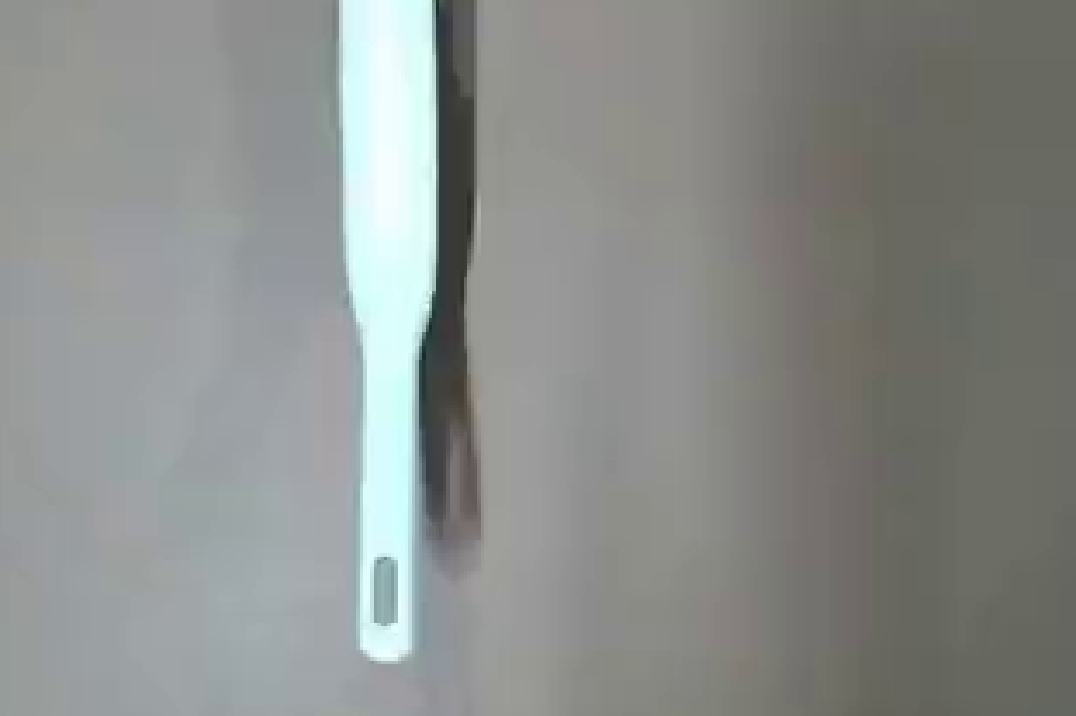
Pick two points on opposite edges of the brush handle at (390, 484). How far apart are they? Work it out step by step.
Actual size ~ 13.2 cm
Edge pixels: (386, 662), (395, 337)
Apparent size = sqrt((395 - 386)**2 + (662 - 337)**2) = 325 px
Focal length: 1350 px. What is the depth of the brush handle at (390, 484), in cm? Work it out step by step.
Depth = focal length * actual size / apparent size = 1350 * 13.2 / 325 = 54.8 cm
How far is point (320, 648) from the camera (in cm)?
62.8
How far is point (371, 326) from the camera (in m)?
0.560
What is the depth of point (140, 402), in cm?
61.5
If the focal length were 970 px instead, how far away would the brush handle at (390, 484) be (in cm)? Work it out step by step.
Depth = focal length * actual size / apparent size = 970 * 13.2 / 325 = 39.4 cm
